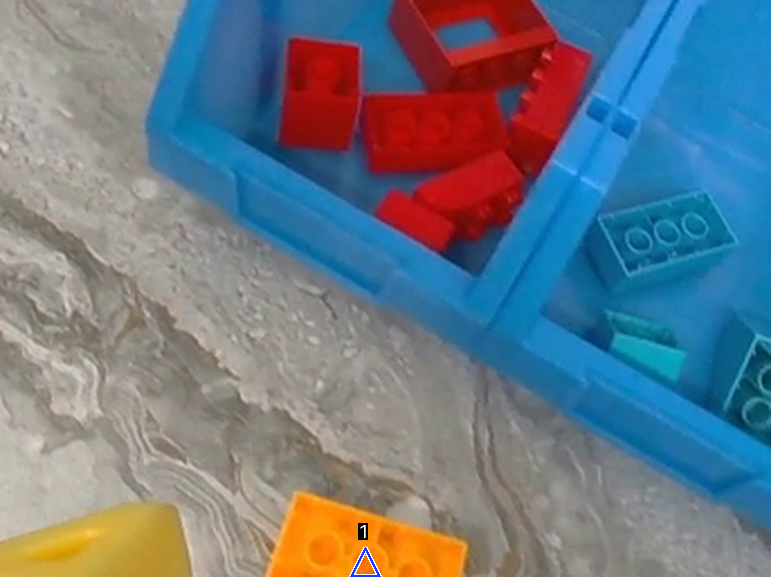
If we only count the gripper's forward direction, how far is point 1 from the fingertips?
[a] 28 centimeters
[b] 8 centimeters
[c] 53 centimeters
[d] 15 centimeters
d
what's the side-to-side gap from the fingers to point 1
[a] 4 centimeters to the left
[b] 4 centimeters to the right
a
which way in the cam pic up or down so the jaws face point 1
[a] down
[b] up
a
